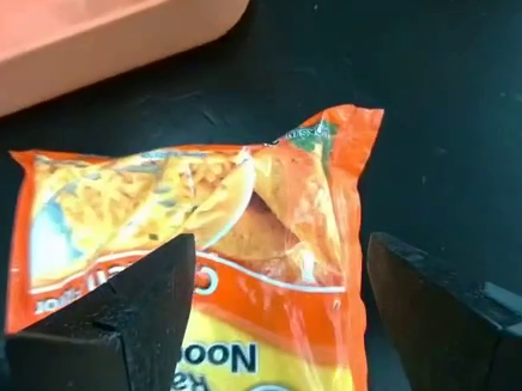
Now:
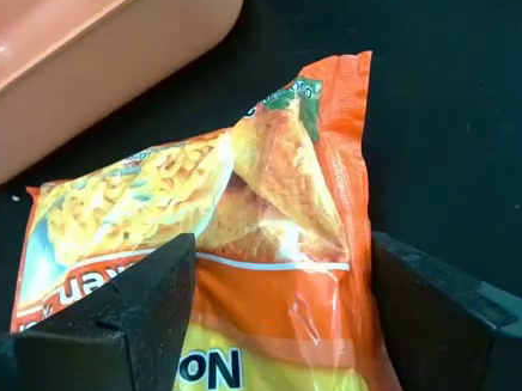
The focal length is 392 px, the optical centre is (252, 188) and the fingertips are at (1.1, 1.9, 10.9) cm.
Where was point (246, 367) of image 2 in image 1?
[261, 358]
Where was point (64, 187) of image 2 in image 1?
[72, 172]
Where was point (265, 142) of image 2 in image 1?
[290, 176]
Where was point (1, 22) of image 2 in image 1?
out of view
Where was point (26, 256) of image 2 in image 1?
[32, 232]
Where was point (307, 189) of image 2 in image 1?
[322, 225]
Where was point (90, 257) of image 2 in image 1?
[118, 252]
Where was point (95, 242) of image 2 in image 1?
[120, 238]
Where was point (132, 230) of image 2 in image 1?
[159, 232]
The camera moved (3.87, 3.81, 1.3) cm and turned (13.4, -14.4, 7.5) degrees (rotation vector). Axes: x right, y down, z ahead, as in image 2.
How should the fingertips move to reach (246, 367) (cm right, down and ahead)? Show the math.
In image 1: (261, 358)
Lens distortion: small
Without the rotation = (261, 358) rotated by (-13.4, 14.4, -7.5) degrees = (406, 484)
Parallax in x = 406 - 246 = 160 px
Pixels from centre = 406 - 252 = 154 px
Depth = (focal length * move right - pixels from centre * move ahead) / parallax = (392 * 3.87 - 154 * 1.3) / 160 = (1517.04 - 200.2) / 160 = 1316.84 / 160 = 8.2 cm
Right of the camera = (x - centre x) * depth / focal length = (246 - 252) * 8.2 / 392 = -0.1 cm
Down from the camera = (y - centre y) * depth / focal length = (367 - 188) * 8.2 / 392 = 3.7 cm
Offset = (right, down, depth) - fingertips = (-0.1, 3.7, 8.2) - (1.1, 1.9, 10.9) = (-1.2, 1.8, -2.7) cm
Is that point where the fingertips would close? maybe
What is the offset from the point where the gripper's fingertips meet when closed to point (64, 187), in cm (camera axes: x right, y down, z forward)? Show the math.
In image 1: (72, 172)
Lens distortion: small
Without the rotation = (72, 172) rotated by (-13.4, 14.4, -7.5) degrees = (184, 279)
Parallax in x = 184 - 64 = 120 px
Pixels from centre = 184 - 252 = -68 px
Depth = (focal length * move right - pixels from centre * move ahead) / parallax = (392 * 3.87 - (-68) * 1.3) / 120 = (1517.04 - (-88.4)) / 120 = 1605.44 / 120 = 13.4 cm
Right of the camera = (x - centre x) * depth / focal length = (64 - 252) * 13.4 / 392 = -6.4 cm
Down from the camera = (y - centre y) * depth / focal length = (187 - 188) * 13.4 / 392 = 0.0 cm
Offset = (right, down, depth) - fingertips = (-6.4, 0.0, 13.4) - (1.1, 1.9, 10.9) = (-7.5, -1.9, 2.5) cm
Is that point where the fingertips would close? no
